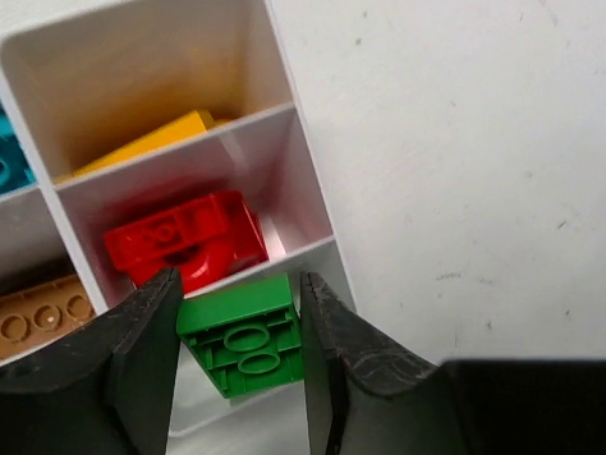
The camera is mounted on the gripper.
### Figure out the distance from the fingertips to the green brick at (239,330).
14 mm.

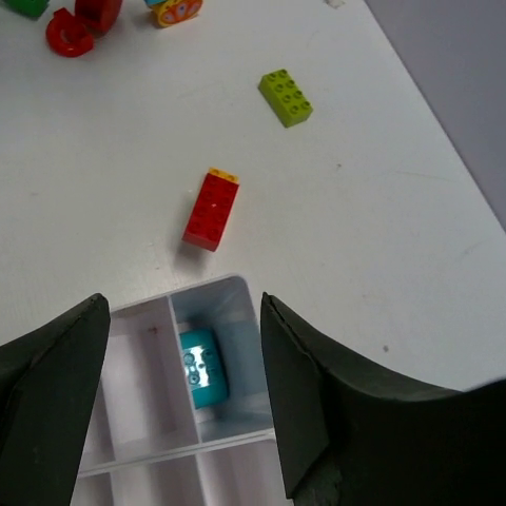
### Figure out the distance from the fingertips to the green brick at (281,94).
390 mm.

